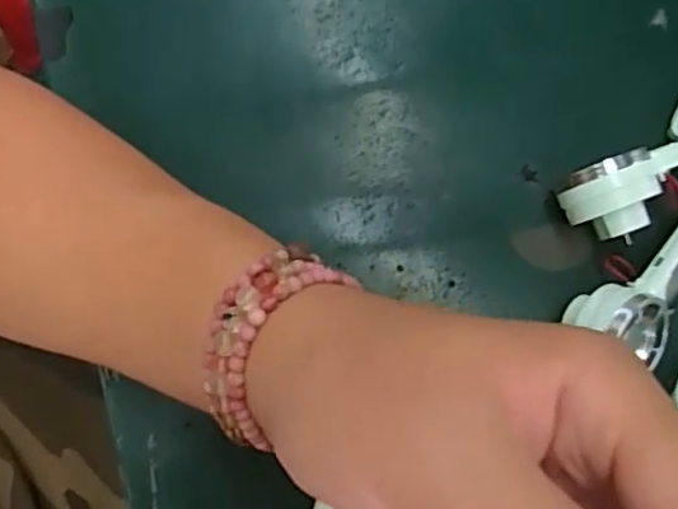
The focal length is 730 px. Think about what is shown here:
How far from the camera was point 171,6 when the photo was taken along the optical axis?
0.350 metres

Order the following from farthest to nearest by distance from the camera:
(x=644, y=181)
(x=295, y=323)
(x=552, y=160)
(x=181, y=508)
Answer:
1. (x=181, y=508)
2. (x=552, y=160)
3. (x=644, y=181)
4. (x=295, y=323)

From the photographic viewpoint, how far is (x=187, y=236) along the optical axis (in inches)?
9.26

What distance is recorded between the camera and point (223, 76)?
344 millimetres

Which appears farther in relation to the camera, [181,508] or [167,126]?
[181,508]

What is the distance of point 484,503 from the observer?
0.437 ft

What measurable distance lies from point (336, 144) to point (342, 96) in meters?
0.024

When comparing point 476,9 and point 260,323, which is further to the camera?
point 476,9

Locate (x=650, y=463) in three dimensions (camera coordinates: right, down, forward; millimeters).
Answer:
(65, 44, 150)

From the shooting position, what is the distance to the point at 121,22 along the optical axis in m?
0.349

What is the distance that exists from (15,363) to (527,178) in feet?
1.045

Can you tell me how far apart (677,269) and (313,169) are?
0.159 metres

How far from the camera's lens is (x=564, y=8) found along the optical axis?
13.51 inches

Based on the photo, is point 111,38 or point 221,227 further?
point 111,38

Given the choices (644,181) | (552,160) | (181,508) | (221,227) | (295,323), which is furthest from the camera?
(181,508)

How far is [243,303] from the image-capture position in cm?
19.8

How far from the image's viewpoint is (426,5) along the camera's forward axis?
34.4cm

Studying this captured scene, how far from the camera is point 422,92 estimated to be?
336mm

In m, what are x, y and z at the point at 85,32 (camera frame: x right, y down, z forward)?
(-0.117, -0.103, 0.349)

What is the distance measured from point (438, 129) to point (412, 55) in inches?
1.49

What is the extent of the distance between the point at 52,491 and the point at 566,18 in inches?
14.63

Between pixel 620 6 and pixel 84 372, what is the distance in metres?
0.358

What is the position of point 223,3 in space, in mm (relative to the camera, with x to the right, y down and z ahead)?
(-54, -118, 350)
